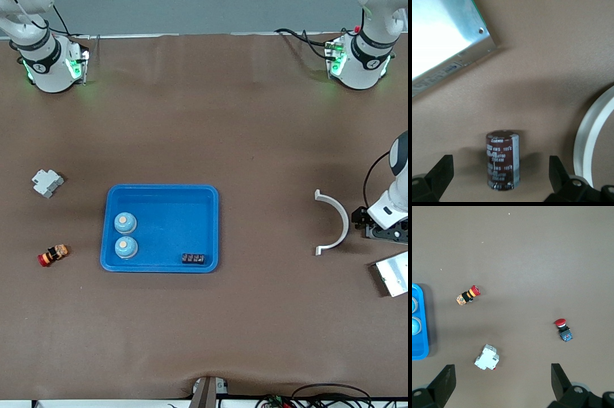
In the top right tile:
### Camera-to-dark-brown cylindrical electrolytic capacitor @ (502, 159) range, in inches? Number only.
5.4

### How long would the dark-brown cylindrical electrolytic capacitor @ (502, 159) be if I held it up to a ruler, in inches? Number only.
2.0

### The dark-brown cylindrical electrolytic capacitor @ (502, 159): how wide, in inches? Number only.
1.1

